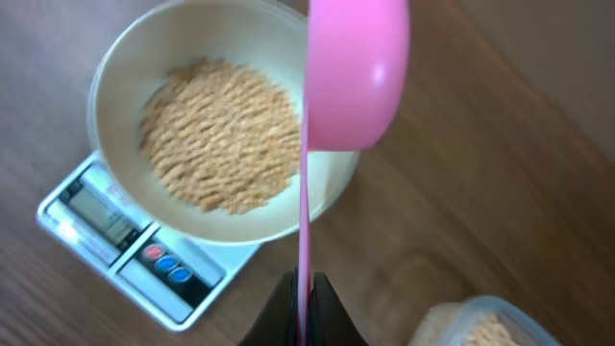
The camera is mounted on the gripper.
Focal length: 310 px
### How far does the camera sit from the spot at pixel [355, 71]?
4.2 inches

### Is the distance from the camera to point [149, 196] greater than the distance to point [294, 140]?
No

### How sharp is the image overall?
Soft and somewhat blurry.

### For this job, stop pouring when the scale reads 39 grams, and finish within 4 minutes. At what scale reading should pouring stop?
Pouring should stop at 39 grams.

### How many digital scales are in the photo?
There is one digital scale.

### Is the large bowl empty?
No, it has tan, grain-like pieces in it.

